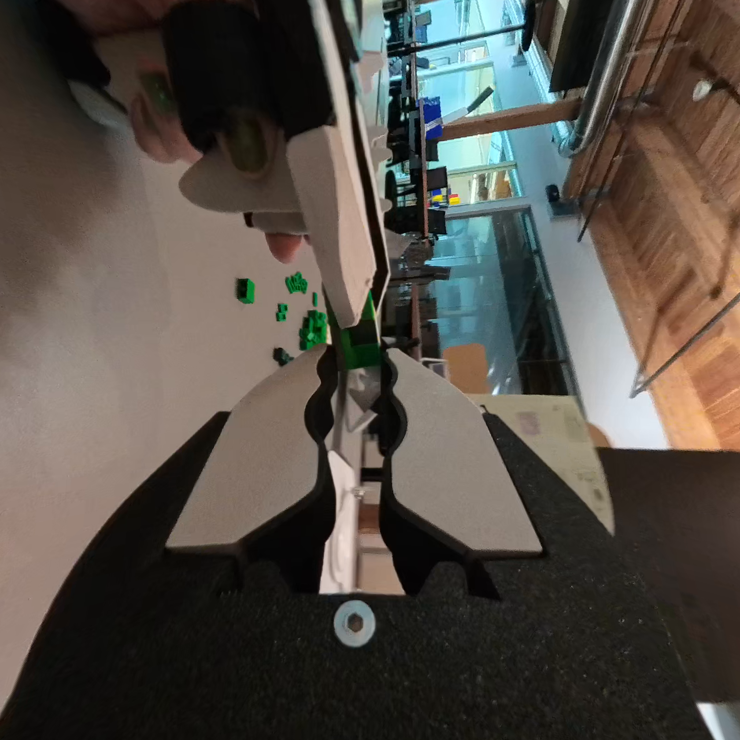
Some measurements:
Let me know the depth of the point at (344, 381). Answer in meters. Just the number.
0.560
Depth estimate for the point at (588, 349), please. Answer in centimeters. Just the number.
423.2
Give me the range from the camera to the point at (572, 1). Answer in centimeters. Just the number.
381.2
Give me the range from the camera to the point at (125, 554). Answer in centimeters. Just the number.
5.9
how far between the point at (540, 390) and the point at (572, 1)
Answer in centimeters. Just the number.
405.1
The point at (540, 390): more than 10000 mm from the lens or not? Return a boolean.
false
